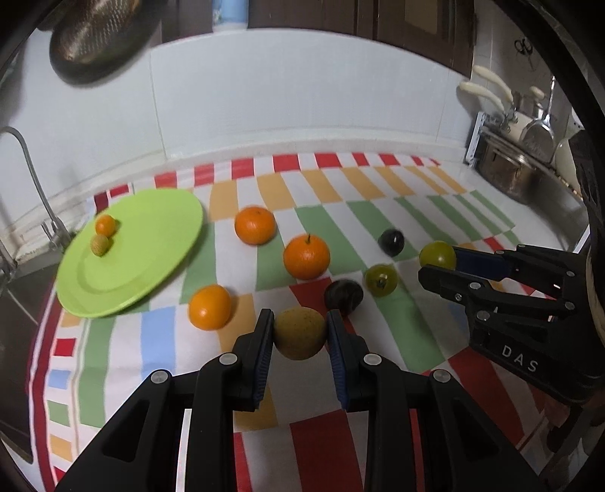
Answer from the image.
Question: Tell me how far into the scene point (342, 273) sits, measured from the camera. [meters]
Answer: 0.210 m

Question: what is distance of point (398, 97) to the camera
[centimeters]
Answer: 35.2 cm

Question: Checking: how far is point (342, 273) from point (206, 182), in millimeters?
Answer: 262 mm

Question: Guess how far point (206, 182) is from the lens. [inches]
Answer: 13.2 in

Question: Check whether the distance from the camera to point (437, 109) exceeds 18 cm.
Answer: Yes

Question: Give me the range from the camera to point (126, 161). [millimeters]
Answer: 294 mm

